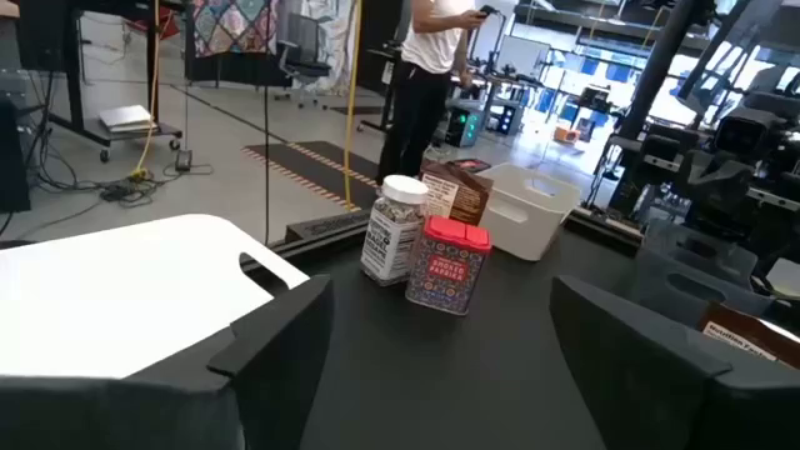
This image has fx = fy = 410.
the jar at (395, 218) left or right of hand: left
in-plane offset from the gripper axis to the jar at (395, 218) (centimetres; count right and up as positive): [-1.9, -6.7]
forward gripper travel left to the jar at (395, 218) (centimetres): 27.1
